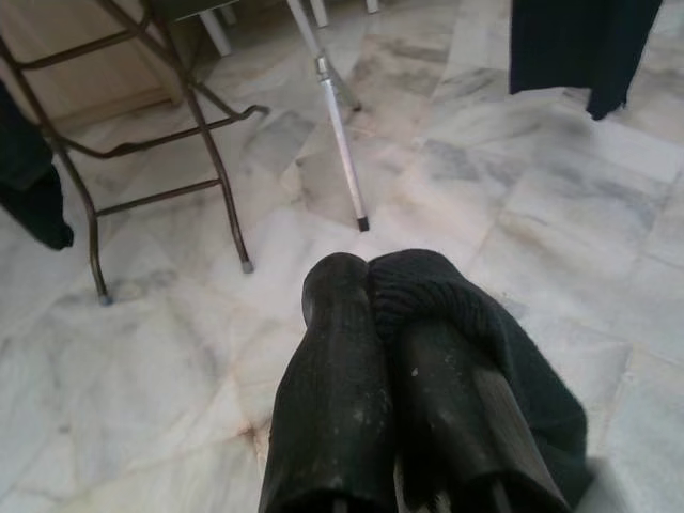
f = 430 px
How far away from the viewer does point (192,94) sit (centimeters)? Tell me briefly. In this image, the depth of point (192,94) is roughly 88.4 cm.
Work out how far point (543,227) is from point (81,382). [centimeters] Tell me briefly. In the real scene, point (543,227) and point (81,382) are separated by 107.3 cm, point to point.
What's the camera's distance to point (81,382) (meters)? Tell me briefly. The range from the camera to point (81,382) is 0.969 m.
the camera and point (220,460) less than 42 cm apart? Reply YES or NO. NO
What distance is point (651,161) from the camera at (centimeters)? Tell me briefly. From where the picture was taken, point (651,161) is about 89.1 cm away.
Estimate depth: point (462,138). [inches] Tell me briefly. Point (462,138) appears at a camera distance of 41.6 in.
